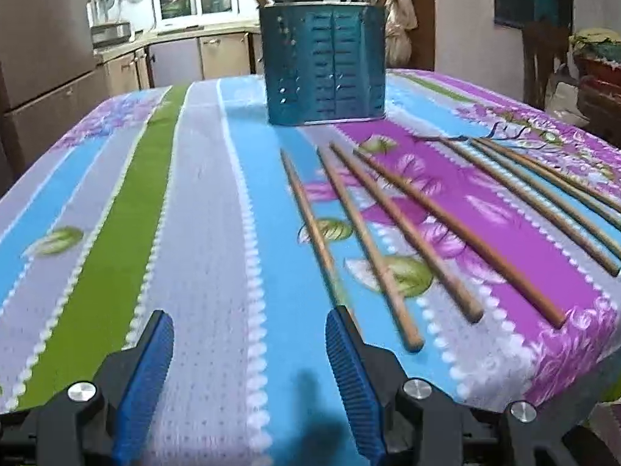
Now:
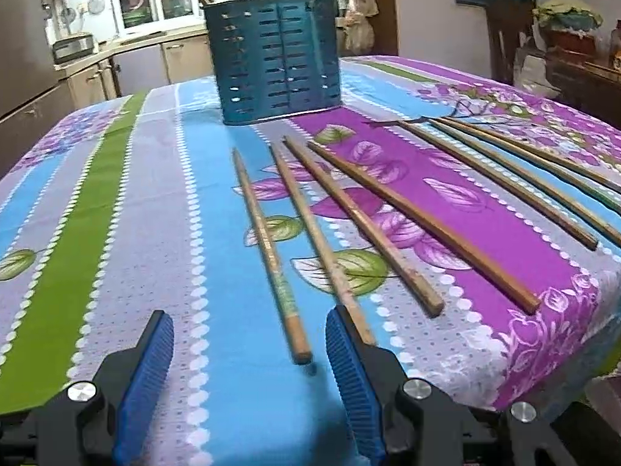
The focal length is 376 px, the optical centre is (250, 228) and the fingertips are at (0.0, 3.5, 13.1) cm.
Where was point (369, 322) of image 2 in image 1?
[416, 323]
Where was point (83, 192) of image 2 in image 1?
[129, 177]
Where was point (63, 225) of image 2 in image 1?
[110, 207]
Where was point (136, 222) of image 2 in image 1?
[186, 211]
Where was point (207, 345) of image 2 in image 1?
[265, 333]
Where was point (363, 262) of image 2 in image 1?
[410, 268]
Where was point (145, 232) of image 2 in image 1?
[196, 221]
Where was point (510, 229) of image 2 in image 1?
[542, 250]
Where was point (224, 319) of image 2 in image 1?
[280, 310]
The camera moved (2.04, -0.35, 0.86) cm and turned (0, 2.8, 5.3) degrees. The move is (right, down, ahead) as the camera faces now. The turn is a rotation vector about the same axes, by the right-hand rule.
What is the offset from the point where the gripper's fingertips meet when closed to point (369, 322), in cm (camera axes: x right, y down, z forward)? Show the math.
Same point in image 1: (416, 323)
Lens distortion: too large to triangulate
Depth: about 14.6 cm
Right of the camera: about 4.9 cm
Down from the camera: about 3.9 cm
Offset = (right, down, depth) - fingertips = (4.9, 3.9, 14.6) - (0.0, 3.5, 13.1) = (4.9, 0.4, 1.5) cm
Between the fingers? maybe
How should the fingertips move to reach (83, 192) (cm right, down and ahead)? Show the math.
Same point in image 1: (129, 177)
Lens distortion: too large to triangulate
Depth: about 31.2 cm
Right of the camera: about -14.9 cm
Down from the camera: about -3.2 cm
Offset = (right, down, depth) - fingertips = (-14.9, -3.2, 31.2) - (0.0, 3.5, 13.1) = (-14.9, -6.7, 18.1) cm
Between the fingers? no
